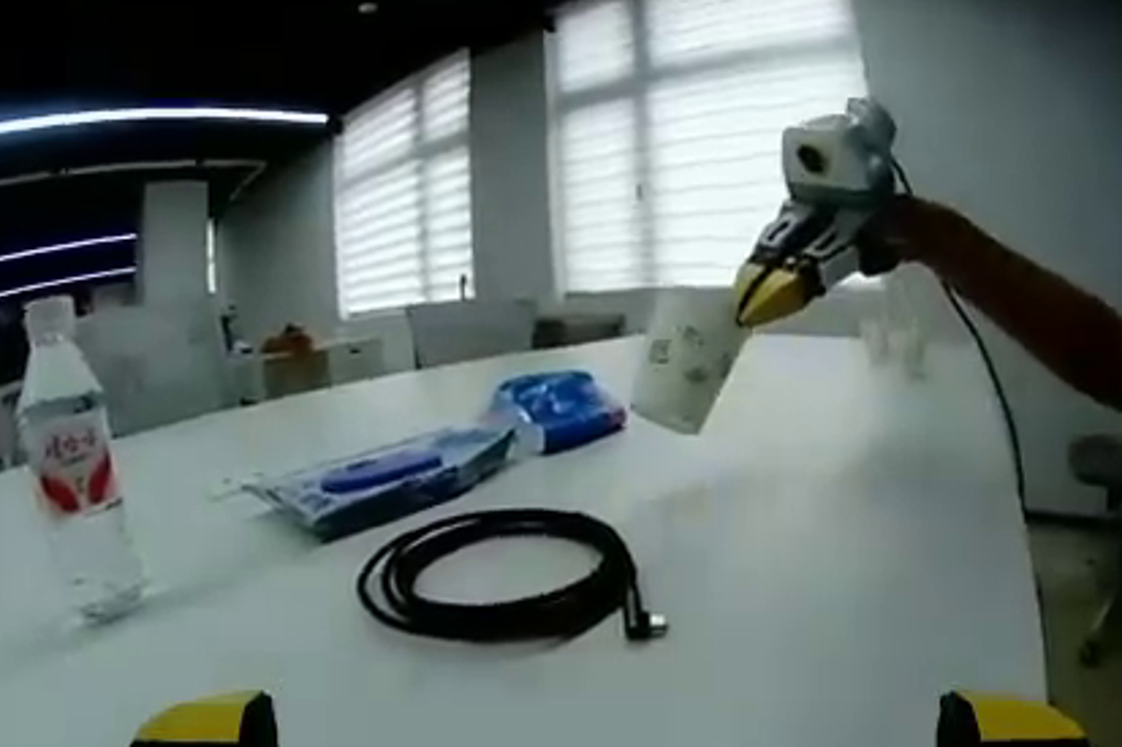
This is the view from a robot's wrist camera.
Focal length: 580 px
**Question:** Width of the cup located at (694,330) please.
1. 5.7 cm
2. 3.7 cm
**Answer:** 1. 5.7 cm

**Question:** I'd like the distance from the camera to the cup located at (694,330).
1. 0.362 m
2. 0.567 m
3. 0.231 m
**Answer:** 1. 0.362 m

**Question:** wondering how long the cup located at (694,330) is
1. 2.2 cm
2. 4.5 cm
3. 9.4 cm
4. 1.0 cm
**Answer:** 3. 9.4 cm

